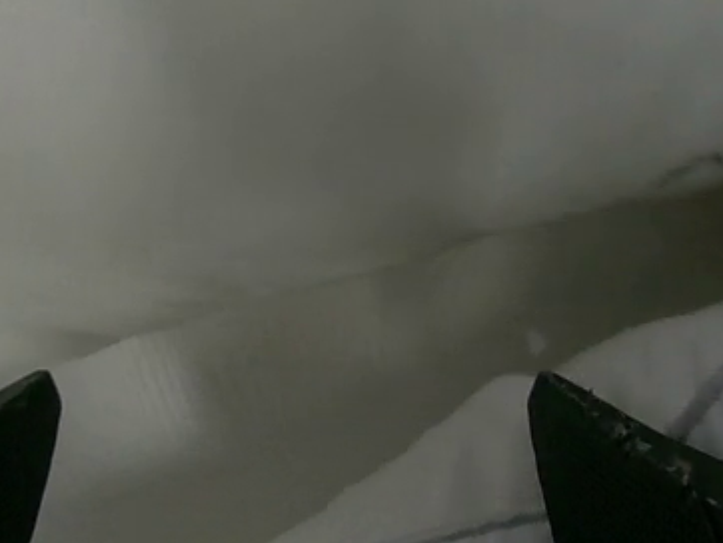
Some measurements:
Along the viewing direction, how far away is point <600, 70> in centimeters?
12.7
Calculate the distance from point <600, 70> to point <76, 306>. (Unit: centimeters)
14.4
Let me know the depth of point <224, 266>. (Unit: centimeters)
19.2
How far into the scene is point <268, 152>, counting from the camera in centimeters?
14.5
